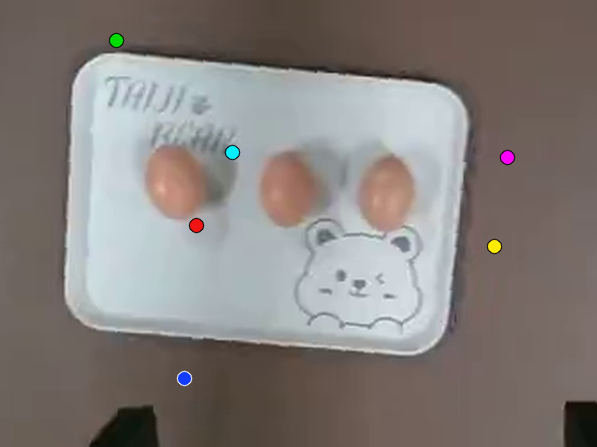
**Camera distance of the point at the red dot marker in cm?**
58.0 centimeters.

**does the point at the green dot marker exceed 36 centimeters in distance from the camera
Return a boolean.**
true

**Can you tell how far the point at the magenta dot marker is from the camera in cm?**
The depth is 53.8 centimeters.

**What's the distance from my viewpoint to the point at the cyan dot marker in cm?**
That's 56.5 centimeters.

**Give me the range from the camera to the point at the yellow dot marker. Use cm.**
The point at the yellow dot marker sits about 55.2 centimeters away.

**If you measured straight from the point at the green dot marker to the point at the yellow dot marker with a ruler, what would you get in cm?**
I'd say 34.5 centimeters.

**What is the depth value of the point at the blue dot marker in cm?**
The point at the blue dot marker sits about 60.7 centimeters away.

